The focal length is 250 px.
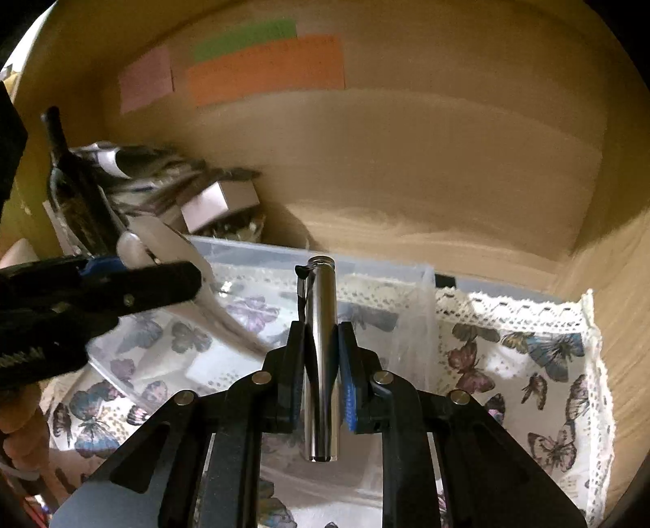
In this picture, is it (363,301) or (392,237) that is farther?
(392,237)

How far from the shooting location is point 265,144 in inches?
10.46

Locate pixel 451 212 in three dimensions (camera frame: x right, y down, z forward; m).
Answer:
(0.149, -0.064, 0.248)

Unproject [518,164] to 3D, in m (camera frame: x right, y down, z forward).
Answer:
(0.208, -0.109, 0.182)

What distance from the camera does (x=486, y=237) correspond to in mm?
249

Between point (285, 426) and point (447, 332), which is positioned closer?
point (285, 426)

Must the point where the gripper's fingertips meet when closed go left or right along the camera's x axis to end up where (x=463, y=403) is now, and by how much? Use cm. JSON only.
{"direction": "right", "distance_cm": 4.4}

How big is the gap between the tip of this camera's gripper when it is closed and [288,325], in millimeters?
109

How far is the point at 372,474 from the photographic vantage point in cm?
12.6

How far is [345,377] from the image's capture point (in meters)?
0.083

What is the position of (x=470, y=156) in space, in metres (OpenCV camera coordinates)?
(0.154, -0.115, 0.202)

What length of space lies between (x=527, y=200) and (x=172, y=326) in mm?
416

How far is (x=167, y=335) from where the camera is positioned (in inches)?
8.76

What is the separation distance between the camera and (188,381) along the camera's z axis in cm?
18.4

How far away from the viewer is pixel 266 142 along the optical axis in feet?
0.865

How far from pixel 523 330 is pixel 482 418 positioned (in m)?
0.215

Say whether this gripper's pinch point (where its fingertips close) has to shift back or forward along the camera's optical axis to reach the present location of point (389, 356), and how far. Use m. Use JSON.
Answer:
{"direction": "forward", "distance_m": 0.072}

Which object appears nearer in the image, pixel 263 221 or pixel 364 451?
pixel 364 451

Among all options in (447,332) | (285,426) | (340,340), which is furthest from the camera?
(447,332)

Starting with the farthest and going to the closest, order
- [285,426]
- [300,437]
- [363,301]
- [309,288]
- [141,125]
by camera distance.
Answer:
[141,125]
[363,301]
[300,437]
[309,288]
[285,426]

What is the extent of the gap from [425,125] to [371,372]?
229 millimetres

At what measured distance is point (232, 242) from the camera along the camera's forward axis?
216 mm

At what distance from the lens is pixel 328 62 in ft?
0.610

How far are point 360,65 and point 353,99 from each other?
39 millimetres

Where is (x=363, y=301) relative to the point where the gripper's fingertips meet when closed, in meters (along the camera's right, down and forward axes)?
(0.044, -0.005, 0.117)

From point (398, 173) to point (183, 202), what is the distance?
0.248 meters
